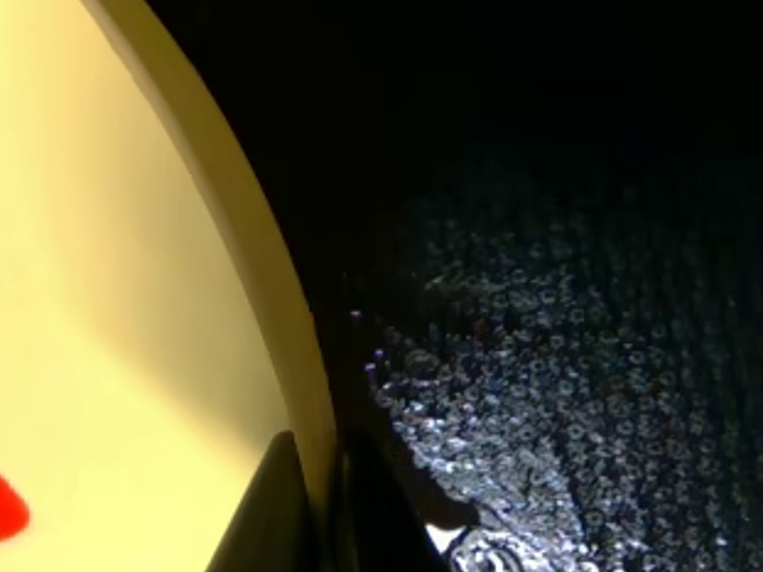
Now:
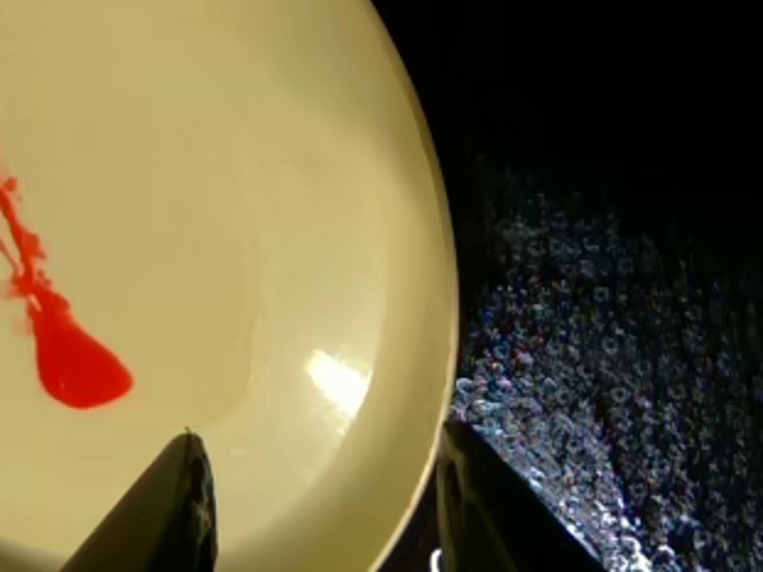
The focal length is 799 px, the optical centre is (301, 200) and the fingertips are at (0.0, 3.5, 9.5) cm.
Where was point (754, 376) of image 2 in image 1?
[690, 413]
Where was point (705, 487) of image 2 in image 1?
[652, 514]
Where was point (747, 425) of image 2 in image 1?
[686, 457]
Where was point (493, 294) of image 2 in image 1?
[463, 342]
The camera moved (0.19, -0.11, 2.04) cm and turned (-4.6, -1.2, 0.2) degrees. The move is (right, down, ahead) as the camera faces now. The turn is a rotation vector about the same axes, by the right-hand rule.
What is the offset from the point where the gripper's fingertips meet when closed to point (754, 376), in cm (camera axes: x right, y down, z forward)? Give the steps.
Match in image 1: (690, 413)
Lens distortion: small
Corrected for the turn = (690, 413) rotated by (4.6, 1.2, -0.2) degrees = (704, 346)
Parallax in x = 704 - 754 = -50 px
Pixels from centre = 704 - 301 = 403 px
Depth = (focal length * move right - pixels from centre * move ahead) / parallax = (799 * 0.19 - 403 * 2.04) / (-50) = (151.81 - 822.12) / (-50) = -670.31 / (-50) = 13.4 cm
Right of the camera = (x - centre x) * depth / focal length = (754 - 301) * 13.4 / 799 = 7.6 cm
Down from the camera = (y - centre y) * depth / focal length = (376 - 200) * 13.4 / 799 = 3.0 cm
From the fingertips = (right, down, depth) - fingertips = (7.6, 3.0, 13.4) - (0.0, 3.5, 9.5) = (7.6, -0.5, 3.9) cm
Between the fingers? no
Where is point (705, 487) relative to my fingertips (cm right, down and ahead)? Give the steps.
Match in image 1: (652, 514)
Lens distortion: small
Corrected for the turn = (652, 514) rotated by (4.6, 1.2, -0.2) degrees = (663, 443)
Parallax in y = 443 - 487 = -44 px
Pixels from centre = 443 - 200 = 243 px
Depth = (focal length * move down - pixels from centre * move ahead) / parallax = (799 * (-0.11) - 243 * 2.04) / (-44) = (-87.89 - 495.72) / (-44) = -583.61 / (-44) = 13.3 cm
Right of the camera = (x - centre x) * depth / focal length = (705 - 301) * 13.3 / 799 = 6.7 cm
Down from the camera = (y - centre y) * depth / focal length = (487 - 200) * 13.3 / 799 = 4.8 cm
From the fingertips = (right, down, depth) - fingertips = (6.7, 4.8, 13.3) - (0.0, 3.5, 9.5) = (6.7, 1.3, 3.8) cm
Between the fingers? no
